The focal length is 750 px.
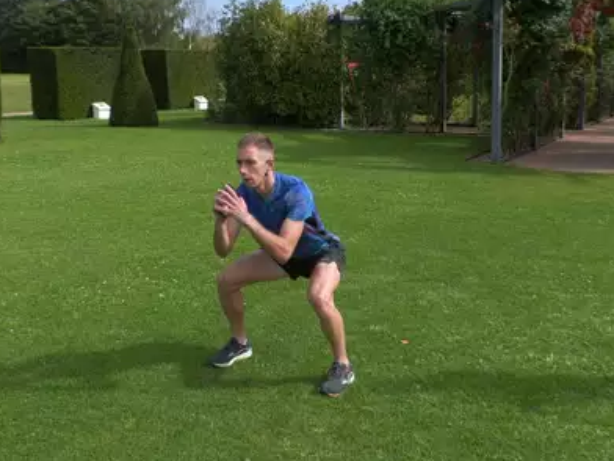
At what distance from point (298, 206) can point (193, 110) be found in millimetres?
28203

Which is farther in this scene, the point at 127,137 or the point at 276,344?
the point at 127,137

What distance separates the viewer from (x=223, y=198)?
10.9 feet

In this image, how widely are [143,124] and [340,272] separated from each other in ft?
60.4

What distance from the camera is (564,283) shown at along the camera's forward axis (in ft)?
19.4

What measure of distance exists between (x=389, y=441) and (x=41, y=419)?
1.67 metres

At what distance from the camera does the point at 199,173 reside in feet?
40.1

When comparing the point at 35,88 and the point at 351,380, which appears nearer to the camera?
the point at 351,380

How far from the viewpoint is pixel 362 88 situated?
65.9ft

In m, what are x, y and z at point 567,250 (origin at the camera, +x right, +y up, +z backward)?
(2.40, -0.18, -6.98)

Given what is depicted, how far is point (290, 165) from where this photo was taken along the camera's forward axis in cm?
1314

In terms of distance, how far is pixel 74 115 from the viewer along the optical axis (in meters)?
26.2

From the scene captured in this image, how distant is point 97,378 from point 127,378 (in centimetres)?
16

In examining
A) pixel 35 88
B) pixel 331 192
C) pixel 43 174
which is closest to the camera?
pixel 331 192

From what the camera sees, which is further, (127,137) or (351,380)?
(127,137)

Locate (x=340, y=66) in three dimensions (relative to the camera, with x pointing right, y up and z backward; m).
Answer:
(0.92, 4.49, -20.68)

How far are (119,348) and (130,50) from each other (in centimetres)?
1788

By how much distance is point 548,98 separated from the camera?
50.1ft

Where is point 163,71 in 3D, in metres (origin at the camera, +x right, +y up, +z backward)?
(-5.84, 6.47, -30.52)

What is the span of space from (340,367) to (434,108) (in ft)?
53.2

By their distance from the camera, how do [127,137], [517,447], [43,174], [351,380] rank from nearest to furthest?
[517,447], [351,380], [43,174], [127,137]

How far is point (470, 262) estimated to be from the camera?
257 inches

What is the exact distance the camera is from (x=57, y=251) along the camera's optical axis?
7032 millimetres
